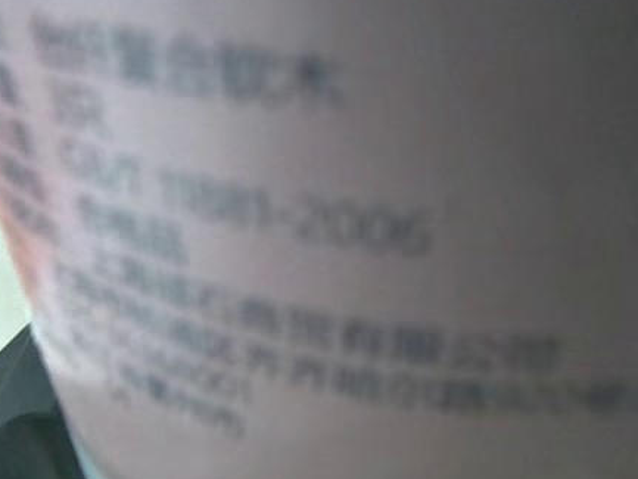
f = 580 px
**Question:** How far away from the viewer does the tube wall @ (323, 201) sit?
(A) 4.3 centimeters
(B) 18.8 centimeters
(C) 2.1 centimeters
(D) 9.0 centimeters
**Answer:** A

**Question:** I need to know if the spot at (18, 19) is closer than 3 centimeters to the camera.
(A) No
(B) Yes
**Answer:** A

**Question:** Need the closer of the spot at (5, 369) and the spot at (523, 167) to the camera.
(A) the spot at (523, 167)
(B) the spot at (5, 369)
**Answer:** A

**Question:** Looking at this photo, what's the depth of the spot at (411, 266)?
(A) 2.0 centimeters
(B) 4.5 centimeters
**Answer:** B

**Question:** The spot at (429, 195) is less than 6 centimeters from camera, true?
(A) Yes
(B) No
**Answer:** A

